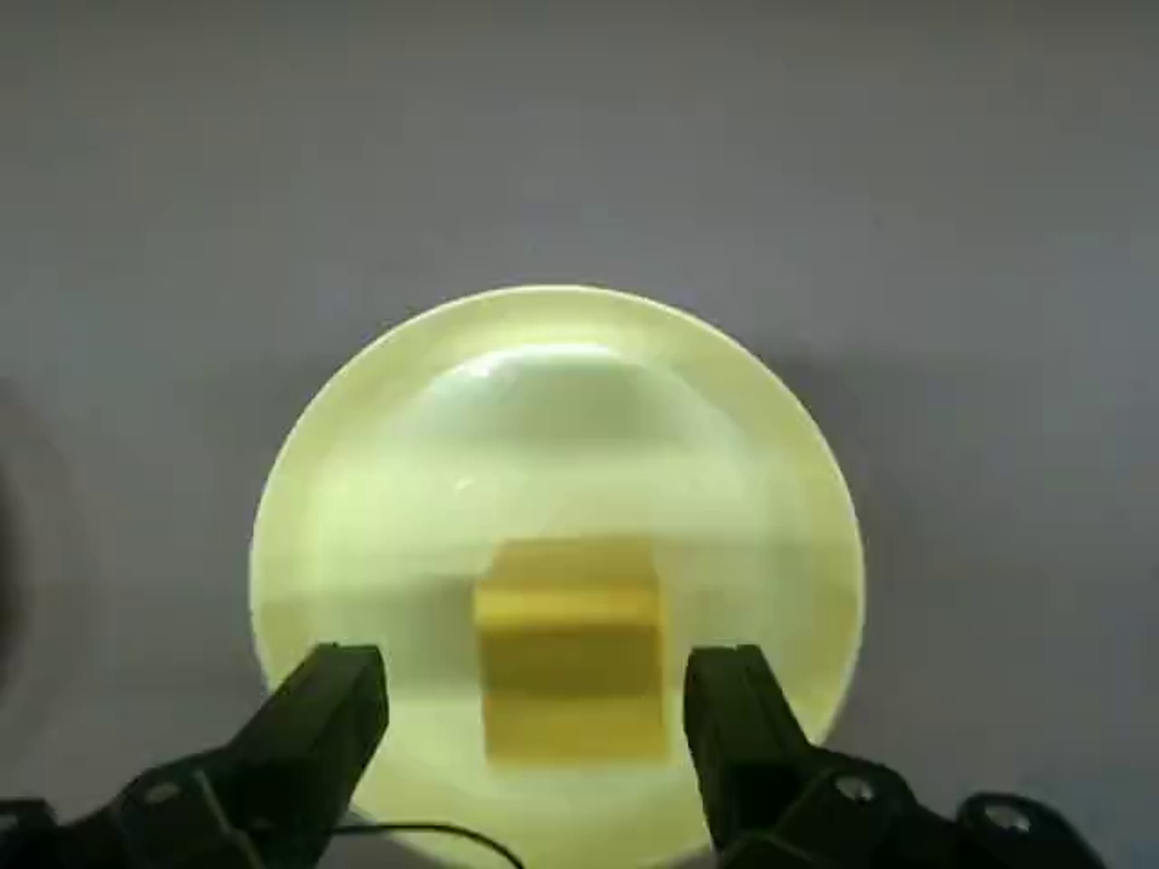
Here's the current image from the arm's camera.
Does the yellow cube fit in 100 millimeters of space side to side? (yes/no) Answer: yes
